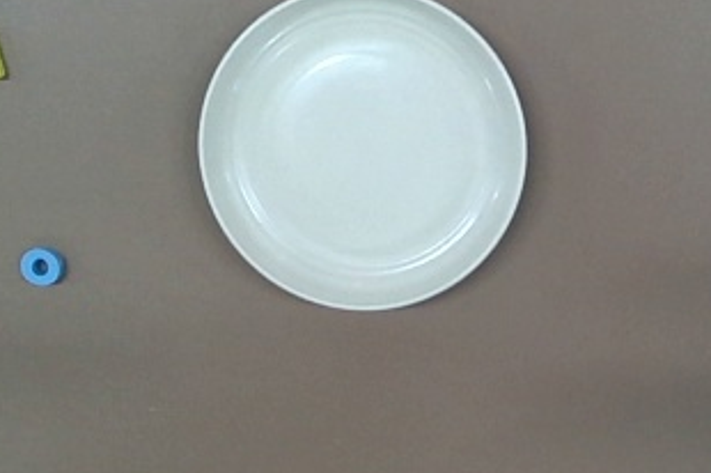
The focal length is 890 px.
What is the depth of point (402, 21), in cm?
53.8
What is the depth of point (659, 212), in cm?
57.3
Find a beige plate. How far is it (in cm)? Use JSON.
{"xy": [361, 150], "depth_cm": 55.8}
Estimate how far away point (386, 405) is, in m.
0.60
